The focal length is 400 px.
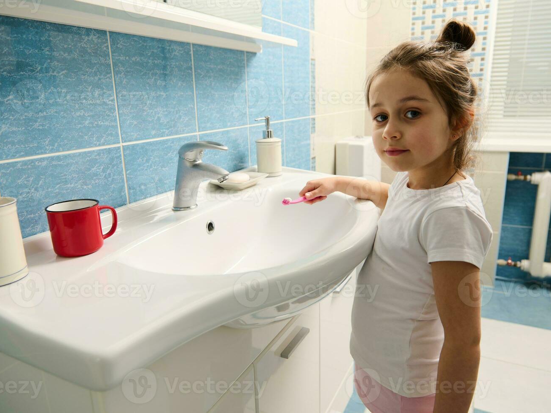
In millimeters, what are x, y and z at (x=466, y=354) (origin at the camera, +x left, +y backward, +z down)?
(-303, -632, 234)

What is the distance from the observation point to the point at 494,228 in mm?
2121

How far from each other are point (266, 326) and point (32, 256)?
400mm

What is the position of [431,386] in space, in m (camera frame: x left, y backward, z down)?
(-0.29, -0.75, 0.34)

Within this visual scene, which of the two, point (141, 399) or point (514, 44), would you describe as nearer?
point (141, 399)

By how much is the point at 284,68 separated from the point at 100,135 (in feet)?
2.55

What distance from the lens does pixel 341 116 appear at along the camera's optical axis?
75.4 inches

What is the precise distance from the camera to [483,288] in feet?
7.18

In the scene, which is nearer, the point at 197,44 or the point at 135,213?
the point at 135,213

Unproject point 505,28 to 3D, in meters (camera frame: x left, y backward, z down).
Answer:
(-1.20, -2.08, -0.92)

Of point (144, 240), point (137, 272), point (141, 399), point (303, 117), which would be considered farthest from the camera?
point (303, 117)

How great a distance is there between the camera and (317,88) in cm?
162

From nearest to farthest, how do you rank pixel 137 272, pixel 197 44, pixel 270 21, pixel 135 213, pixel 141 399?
pixel 141 399, pixel 137 272, pixel 135 213, pixel 197 44, pixel 270 21

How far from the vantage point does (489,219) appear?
6.92 ft

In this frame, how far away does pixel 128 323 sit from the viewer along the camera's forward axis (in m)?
0.44

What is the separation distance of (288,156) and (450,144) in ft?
2.62

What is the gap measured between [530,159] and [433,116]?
5.90 feet

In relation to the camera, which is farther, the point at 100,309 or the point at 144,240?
the point at 144,240

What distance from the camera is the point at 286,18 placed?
1356mm

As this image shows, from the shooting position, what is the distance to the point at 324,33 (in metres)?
1.64

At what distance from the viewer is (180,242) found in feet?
2.55

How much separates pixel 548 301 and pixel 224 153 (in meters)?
1.90

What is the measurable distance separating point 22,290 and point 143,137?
0.44m
